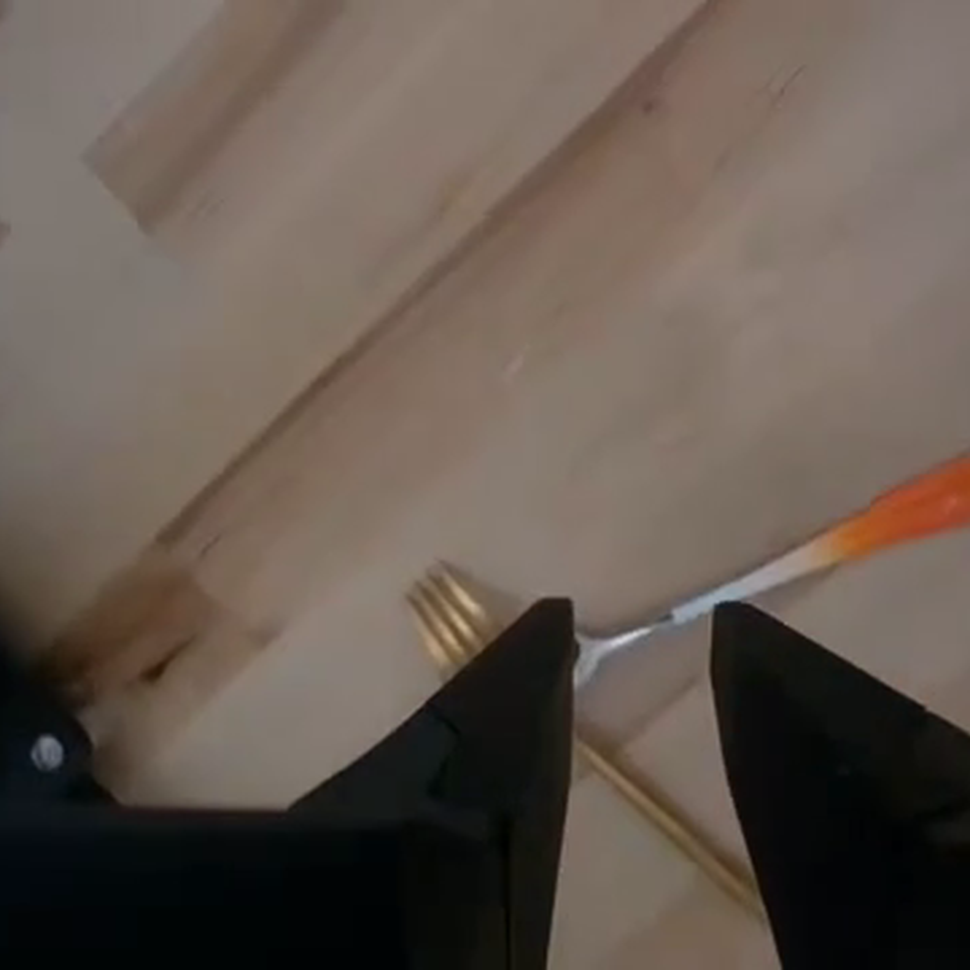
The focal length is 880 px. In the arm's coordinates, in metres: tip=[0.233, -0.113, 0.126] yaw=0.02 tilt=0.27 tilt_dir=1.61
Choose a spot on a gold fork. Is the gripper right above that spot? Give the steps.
Gold fork: at (456, 629)
Where the gripper would land: (614, 520)
Error right in the picture ≈ -0.047 m
Error up in the picture ≈ -0.032 m
Picture right, in the arm's axes = (cos(yaw), sin(yaw)) = (cos(0.02), sin(0.02)) = (1.000, 0.020)
Picture up, in the arm's axes = (-sin(yaw), cos(yaw)) = (-0.020, 1.000)
Move = error right × picture right + error up × picture up = -0.047 × (1.000, 0.020) + (-0.032) × (-0.020, 1.000) = (-0.046, -0.033) m
New position = tip + move = (0.233, -0.113) + (-0.046, -0.033) = (0.187, -0.146) m
Length of the move = √((-0.046)² + (-0.033)²) = 0.057 m
Lined up (within 0.02 m)? 0.057 ≥ 0.02, so no
